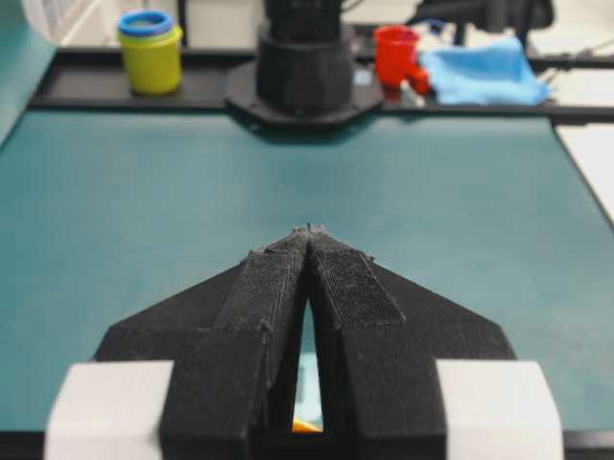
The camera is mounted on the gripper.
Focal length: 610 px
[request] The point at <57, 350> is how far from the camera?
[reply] 0.329 m
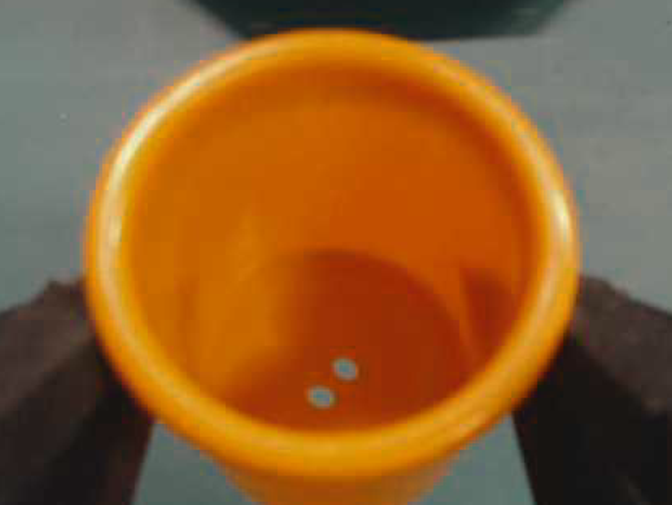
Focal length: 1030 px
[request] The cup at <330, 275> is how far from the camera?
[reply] 0.155 m
